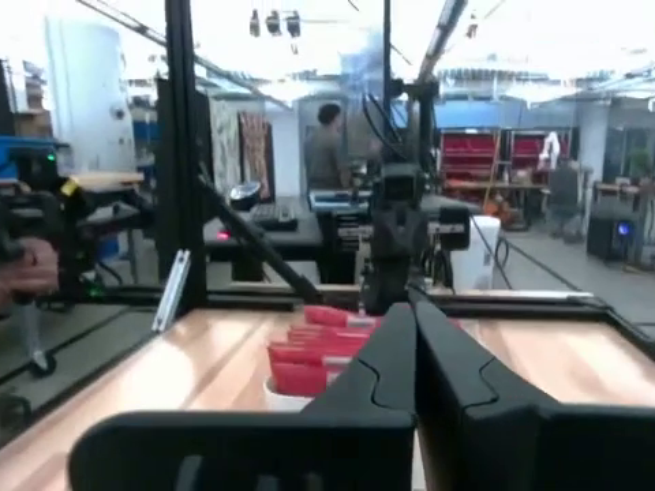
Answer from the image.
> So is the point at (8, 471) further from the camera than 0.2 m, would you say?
Yes
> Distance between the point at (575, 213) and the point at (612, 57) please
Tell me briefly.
The Euclidean distance from the point at (575, 213) to the point at (612, 57) measures 1.59 m.
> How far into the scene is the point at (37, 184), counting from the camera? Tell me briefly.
The estimated depth of the point at (37, 184) from the camera is 0.82 m.
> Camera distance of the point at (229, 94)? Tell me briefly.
The estimated depth of the point at (229, 94) from the camera is 4.38 m.
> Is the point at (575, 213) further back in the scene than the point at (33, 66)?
Yes
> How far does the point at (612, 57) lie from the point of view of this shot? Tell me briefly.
The point at (612, 57) appears at a camera distance of 4.20 m.
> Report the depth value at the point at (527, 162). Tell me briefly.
The point at (527, 162) is at a depth of 4.63 m.
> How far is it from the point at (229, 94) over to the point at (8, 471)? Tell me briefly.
The 3D distance between the point at (229, 94) and the point at (8, 471) comes to 4.36 m.
